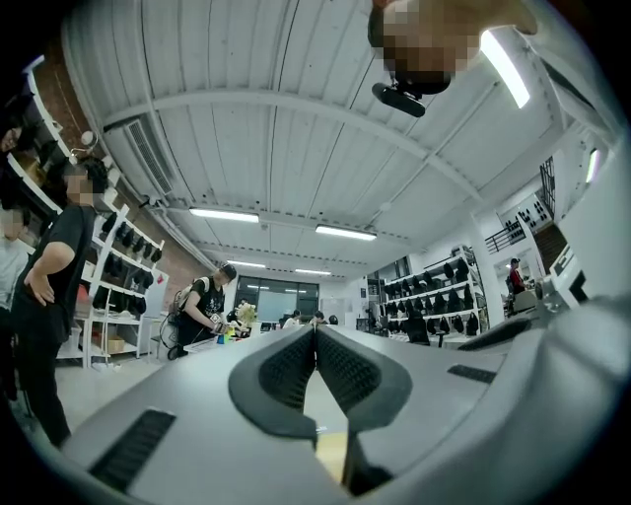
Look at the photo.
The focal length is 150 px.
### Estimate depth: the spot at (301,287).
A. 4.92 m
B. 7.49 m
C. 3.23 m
A.

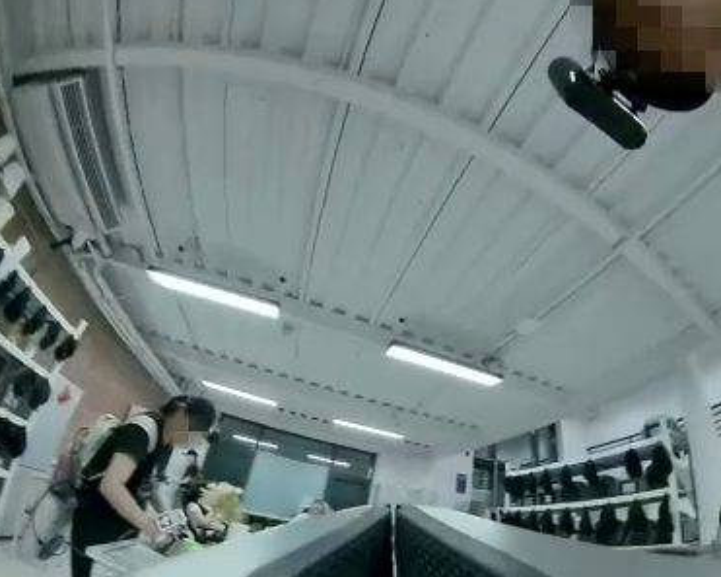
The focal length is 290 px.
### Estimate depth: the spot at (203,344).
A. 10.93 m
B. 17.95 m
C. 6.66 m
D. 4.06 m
D.

